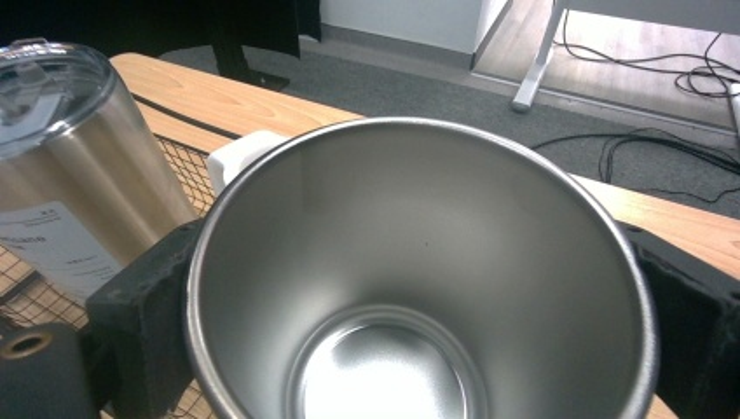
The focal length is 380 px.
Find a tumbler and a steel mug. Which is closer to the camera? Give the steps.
Tumbler: at (70, 175), depth ≈ 16.1 cm
Steel mug: at (419, 280), depth ≈ 11.0 cm
Depths: 11.0 < 16.1
Closer to the camera: steel mug
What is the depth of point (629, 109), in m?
1.49
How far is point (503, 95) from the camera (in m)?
1.56
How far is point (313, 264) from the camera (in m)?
0.10
